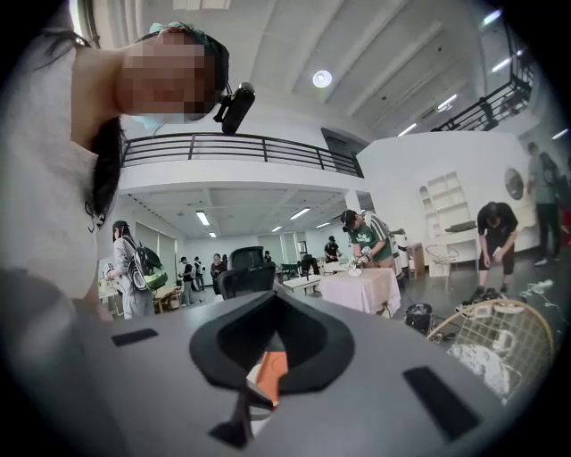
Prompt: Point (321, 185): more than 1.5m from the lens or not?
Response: Yes.

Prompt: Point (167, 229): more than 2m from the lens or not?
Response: Yes.

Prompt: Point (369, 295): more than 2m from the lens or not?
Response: No.

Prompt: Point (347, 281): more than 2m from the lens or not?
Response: No.

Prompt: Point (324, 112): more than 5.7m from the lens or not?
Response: No.

